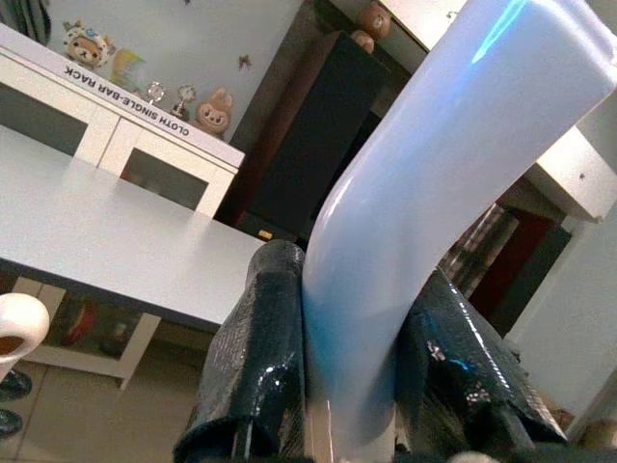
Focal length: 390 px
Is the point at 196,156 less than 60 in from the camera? yes
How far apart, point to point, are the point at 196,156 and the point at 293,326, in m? Looks like 1.177 m.
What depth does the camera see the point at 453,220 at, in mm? Estimated at 62 mm.
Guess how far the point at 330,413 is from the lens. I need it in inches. The depth is 2.8 in.
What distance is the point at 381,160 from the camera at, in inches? 2.4 in, roughly.
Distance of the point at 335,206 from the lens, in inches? 2.6 in.
